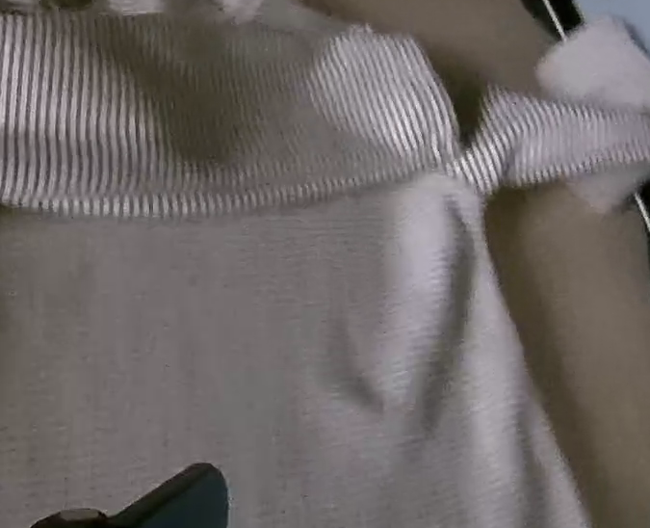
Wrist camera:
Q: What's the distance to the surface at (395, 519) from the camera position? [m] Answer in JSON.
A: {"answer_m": 0.261}
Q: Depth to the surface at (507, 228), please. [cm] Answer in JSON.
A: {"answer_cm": 38.3}
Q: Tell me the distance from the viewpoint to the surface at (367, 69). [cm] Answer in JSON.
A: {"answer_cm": 36.2}
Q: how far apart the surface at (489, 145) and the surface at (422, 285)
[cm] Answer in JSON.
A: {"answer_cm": 8.3}
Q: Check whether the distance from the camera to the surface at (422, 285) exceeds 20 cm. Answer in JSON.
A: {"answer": true}
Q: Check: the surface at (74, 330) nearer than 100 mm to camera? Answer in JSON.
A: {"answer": false}
